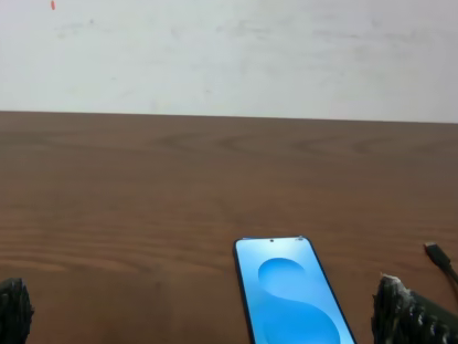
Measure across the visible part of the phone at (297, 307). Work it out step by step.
Real span ≈ 7.4 cm
Opposite edges: (247, 318), (336, 300)
Span in the image = √((336 - 247)² + (318 - 300)²) = 91 px
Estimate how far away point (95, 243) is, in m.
0.341
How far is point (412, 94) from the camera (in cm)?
58.7
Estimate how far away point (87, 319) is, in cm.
27.3
